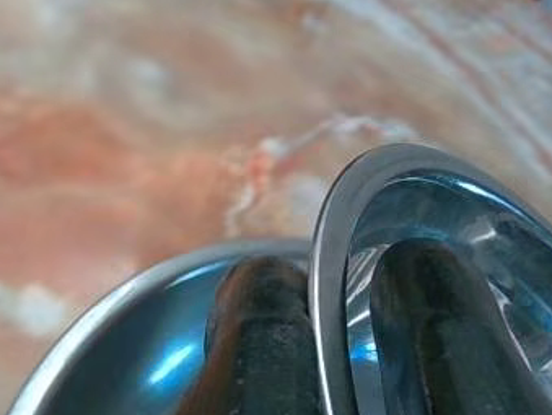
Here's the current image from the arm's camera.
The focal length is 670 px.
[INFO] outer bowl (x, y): (72, 353)
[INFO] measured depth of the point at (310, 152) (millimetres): 292
